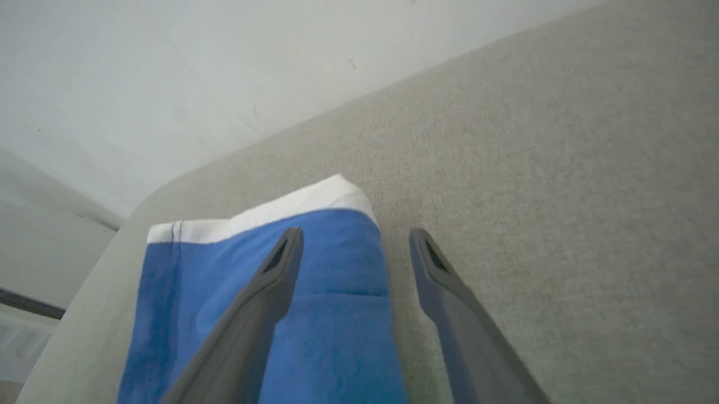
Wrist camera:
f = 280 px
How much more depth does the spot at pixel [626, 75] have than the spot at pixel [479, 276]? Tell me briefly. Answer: 0.038m farther.
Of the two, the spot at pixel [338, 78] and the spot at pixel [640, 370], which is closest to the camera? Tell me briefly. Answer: Should be the spot at pixel [640, 370].
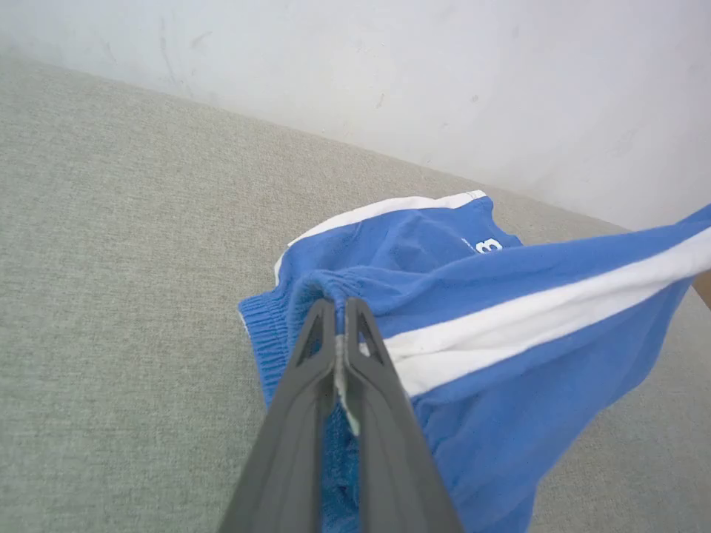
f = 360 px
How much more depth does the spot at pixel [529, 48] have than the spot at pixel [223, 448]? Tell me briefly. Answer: 0.285m farther.
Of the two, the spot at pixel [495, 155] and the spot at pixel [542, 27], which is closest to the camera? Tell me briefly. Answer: Should be the spot at pixel [542, 27].
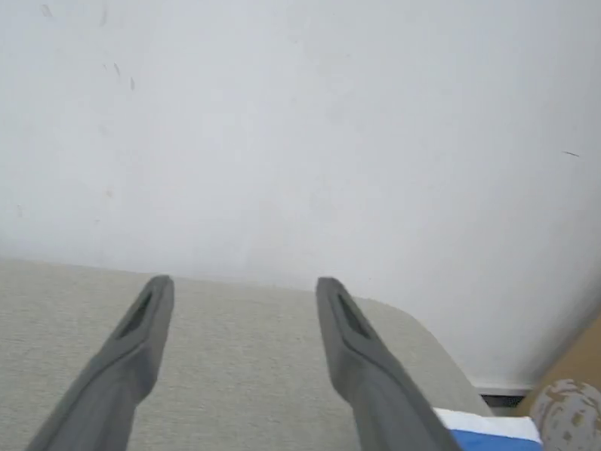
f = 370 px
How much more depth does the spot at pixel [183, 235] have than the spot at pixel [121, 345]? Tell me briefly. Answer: 0.466m farther.
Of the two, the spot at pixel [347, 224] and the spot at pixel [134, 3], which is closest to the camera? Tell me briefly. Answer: Should be the spot at pixel [134, 3].
